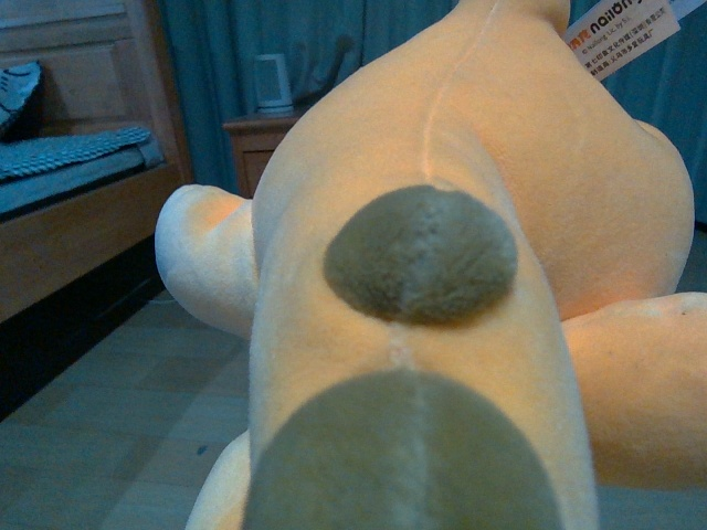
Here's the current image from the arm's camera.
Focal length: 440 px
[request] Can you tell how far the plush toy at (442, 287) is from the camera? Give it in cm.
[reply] 6.0
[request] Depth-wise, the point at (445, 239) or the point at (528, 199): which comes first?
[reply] point at (445, 239)
